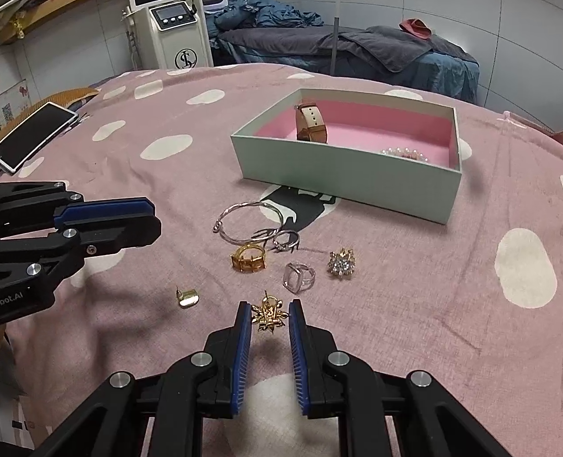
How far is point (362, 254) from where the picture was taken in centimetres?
17.7

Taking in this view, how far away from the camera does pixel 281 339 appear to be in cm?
13.9

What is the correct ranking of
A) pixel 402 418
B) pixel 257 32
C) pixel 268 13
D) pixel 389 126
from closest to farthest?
pixel 402 418 < pixel 389 126 < pixel 257 32 < pixel 268 13

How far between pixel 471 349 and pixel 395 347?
48mm

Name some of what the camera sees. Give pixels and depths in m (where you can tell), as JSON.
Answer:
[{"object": "phone", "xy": [33, 137]}, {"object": "gold flower-shaped brooch", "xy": [267, 315], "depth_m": 0.126}, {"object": "gold ring", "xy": [249, 259]}, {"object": "square silver ring", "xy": [298, 276]}, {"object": "treatment bed", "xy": [337, 45]}, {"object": "small silver ring", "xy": [286, 241]}]

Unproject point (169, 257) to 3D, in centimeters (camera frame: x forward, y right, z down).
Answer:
(19.3, -8.5, 2.2)

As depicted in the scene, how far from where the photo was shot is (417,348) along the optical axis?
12.2cm

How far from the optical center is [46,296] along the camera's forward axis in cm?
7.5

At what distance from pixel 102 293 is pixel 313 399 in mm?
165

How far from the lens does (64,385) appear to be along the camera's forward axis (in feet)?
0.362

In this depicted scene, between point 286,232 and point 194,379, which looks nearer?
point 194,379

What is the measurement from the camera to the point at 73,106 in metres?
0.551

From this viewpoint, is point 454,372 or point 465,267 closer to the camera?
point 454,372

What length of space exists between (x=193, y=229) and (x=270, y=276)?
0.083 metres

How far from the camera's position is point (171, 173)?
273 millimetres

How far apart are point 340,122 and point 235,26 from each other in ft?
5.919

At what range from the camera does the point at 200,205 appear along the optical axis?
9.33 inches

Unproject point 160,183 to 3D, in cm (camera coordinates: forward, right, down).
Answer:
(26.1, -12.7, -4.8)
